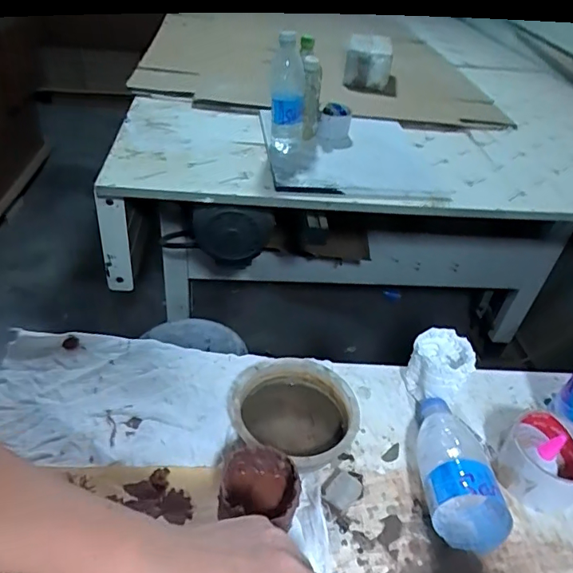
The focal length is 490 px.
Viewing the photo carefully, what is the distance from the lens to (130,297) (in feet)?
6.905

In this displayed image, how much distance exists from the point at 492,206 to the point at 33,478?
34.99 inches

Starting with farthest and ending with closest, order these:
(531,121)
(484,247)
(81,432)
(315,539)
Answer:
(484,247) > (531,121) > (81,432) > (315,539)

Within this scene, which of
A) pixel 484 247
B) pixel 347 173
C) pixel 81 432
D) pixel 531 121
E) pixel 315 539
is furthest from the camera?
pixel 484 247

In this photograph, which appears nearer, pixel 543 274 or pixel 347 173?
pixel 347 173

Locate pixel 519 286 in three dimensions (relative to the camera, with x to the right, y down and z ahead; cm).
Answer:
(76.6, -0.1, 162.3)

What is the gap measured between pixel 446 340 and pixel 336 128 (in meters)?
0.612

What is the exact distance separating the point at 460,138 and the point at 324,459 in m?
1.009

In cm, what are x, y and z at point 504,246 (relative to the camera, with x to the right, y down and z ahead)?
(65.7, -11.9, 148.4)

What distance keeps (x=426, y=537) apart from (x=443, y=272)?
118.3cm

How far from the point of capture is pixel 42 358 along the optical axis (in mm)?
552

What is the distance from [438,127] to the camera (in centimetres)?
123.5

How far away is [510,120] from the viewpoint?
1.261 meters

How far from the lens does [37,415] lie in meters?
0.501

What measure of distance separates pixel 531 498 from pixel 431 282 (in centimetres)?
113.2

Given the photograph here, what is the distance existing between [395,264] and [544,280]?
0.540 metres

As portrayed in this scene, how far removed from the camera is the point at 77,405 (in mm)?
519

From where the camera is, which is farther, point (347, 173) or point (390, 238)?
point (390, 238)

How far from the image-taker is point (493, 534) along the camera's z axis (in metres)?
0.427

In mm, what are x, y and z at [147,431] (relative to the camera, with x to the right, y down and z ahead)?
(-140, 146, 497)

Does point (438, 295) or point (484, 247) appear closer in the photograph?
point (484, 247)

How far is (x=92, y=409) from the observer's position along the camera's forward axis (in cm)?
51.4

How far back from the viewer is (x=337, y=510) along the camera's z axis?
1.488ft
